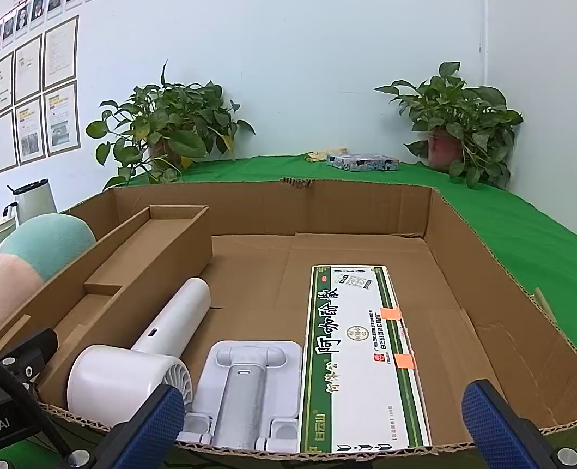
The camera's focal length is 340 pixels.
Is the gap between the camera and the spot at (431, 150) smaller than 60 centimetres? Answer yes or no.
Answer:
No.
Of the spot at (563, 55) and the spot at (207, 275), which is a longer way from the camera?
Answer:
The spot at (563, 55).
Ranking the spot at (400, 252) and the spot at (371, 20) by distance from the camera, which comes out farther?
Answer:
The spot at (371, 20).
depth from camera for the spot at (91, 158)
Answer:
Approximately 150.0 centimetres.
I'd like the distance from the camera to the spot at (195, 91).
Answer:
Approximately 124.3 centimetres.
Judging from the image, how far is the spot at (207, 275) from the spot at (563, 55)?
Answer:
Approximately 99.5 centimetres.
